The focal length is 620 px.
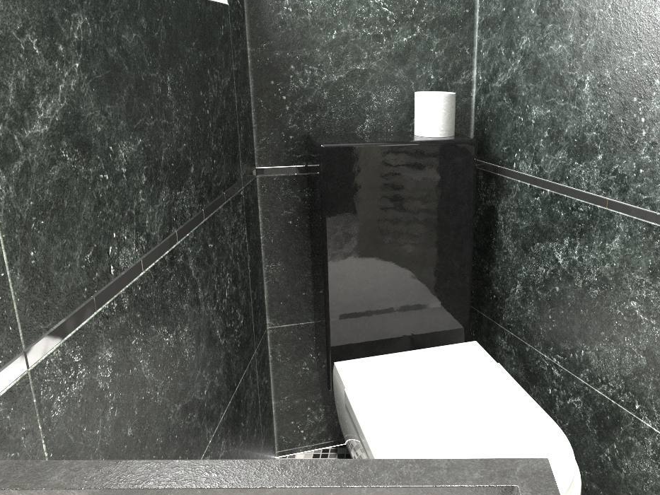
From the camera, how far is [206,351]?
5.02 ft

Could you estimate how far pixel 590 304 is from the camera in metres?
1.64

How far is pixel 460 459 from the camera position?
61 cm

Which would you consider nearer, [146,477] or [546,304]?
[146,477]

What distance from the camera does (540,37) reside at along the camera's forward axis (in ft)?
5.58

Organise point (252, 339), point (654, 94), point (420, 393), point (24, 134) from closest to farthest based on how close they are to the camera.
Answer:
point (24, 134), point (654, 94), point (420, 393), point (252, 339)

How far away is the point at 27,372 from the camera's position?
2.77 ft

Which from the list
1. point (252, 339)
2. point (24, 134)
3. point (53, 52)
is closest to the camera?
point (24, 134)

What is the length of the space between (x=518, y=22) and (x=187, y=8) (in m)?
0.96

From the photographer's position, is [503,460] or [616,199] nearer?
[503,460]

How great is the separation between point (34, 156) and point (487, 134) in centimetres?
149

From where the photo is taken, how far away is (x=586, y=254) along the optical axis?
5.36 ft

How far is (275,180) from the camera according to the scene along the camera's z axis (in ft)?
6.65

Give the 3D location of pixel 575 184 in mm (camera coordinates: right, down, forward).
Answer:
(679, -175, 1640)

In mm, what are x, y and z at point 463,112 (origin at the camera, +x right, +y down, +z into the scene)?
(456, -463, 2077)

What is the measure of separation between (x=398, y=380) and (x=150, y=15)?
1107 mm

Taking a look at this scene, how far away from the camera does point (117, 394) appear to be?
1.09 metres

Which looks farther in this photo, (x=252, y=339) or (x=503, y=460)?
(x=252, y=339)

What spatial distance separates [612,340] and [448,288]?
1.87 ft

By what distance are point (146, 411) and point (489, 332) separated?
4.34 ft

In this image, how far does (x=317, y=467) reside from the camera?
0.61 metres

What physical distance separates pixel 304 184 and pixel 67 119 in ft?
3.77

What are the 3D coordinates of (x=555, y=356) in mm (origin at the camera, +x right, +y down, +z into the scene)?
(690, 335, 1822)
